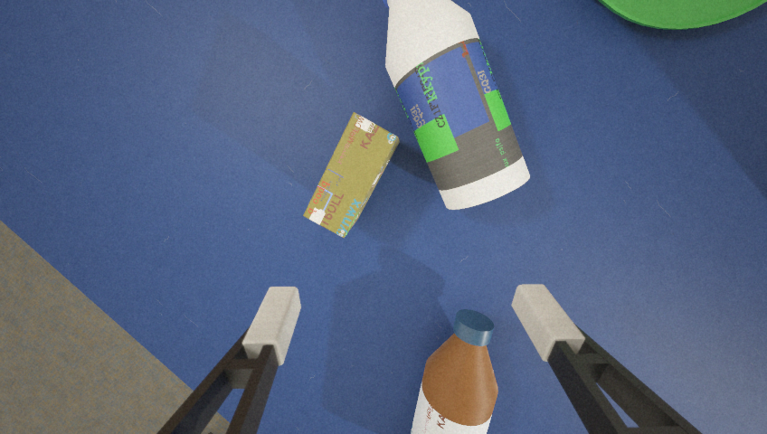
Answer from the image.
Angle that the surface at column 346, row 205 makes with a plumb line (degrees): 90°
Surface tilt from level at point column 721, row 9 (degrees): 22°
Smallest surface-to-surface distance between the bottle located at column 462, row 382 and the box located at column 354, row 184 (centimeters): 11.2 cm
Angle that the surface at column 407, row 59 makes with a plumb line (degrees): 52°
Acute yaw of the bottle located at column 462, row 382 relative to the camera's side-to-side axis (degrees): 81°
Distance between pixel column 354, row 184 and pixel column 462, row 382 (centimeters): 17.1 cm
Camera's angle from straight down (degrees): 13°
